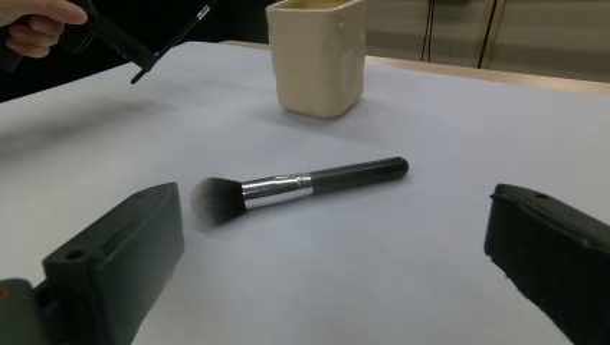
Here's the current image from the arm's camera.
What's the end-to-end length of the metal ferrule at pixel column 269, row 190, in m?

0.05 m

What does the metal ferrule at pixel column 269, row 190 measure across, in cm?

2 cm

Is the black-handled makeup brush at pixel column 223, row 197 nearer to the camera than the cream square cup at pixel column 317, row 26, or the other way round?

The black-handled makeup brush

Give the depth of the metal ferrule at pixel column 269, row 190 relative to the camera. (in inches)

9 in

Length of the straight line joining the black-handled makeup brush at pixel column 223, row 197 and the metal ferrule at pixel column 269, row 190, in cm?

3 cm

